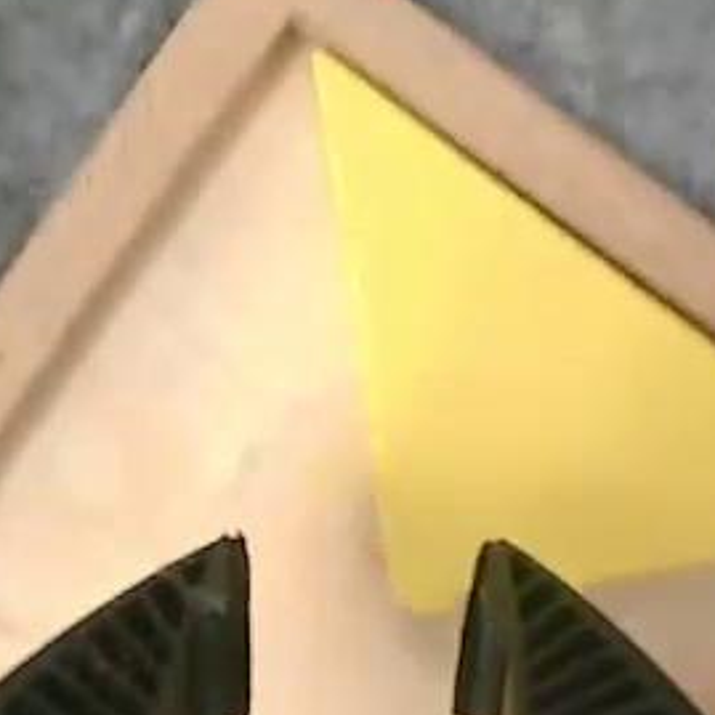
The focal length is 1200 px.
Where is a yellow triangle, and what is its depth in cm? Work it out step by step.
Pixel: (554, 413)
Edge pixels: (396, 592), (629, 278)
Span in pixels = √((629 − 396)² + (592 − 278)²) = 391 px
True span ≈ 4.8 cm
Depth = focal length × true span ÷ span in pixels = 1200 × 4.8 ÷ 391 = 14.7 cm
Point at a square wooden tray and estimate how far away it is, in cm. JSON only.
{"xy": [147, 394], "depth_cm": 15.2}
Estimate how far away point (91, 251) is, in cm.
14.7
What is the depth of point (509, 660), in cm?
10.9
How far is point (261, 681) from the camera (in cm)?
15.6
